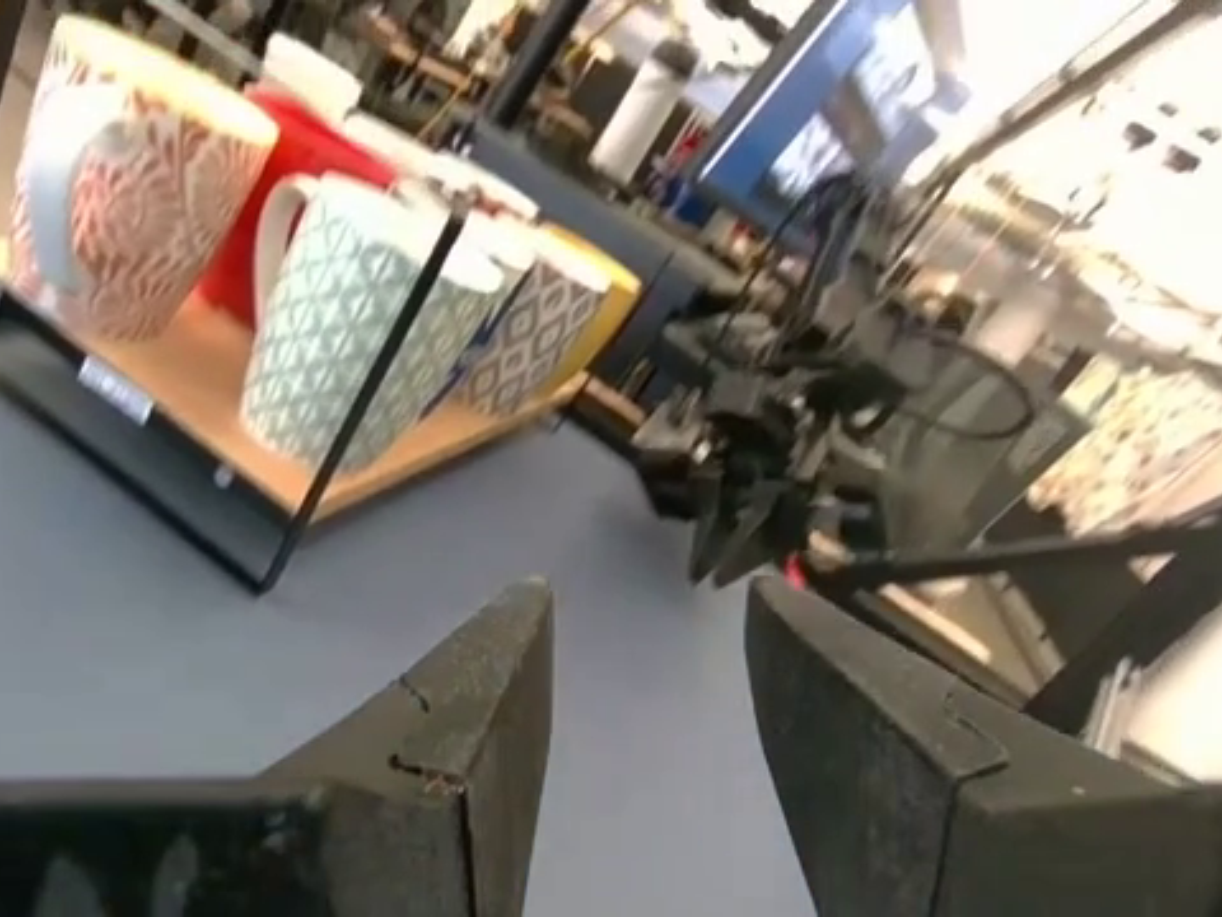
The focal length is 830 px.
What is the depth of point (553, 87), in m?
1.28
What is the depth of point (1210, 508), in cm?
65.2
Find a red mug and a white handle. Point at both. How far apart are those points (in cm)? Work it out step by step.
Red mug: pixel (311, 151), depth ≈ 37.9 cm
White handle: pixel (80, 115), depth ≈ 29.6 cm
Difference across the image ≈ 6.1 cm
Depth difference = 37.9 - 29.6 = 8.3 cm
Distance = sqrt(difference across the image^2 + depth difference^2) = sqrt(6.1^2 + 8.3^2) = 10.3 cm
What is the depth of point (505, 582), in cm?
46.0
